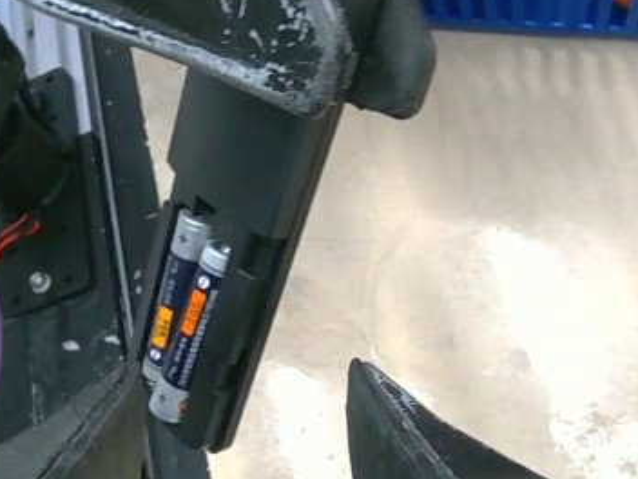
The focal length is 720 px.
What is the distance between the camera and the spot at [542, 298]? ~14.6in
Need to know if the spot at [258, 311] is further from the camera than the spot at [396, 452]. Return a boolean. True
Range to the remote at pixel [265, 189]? ~5.1in
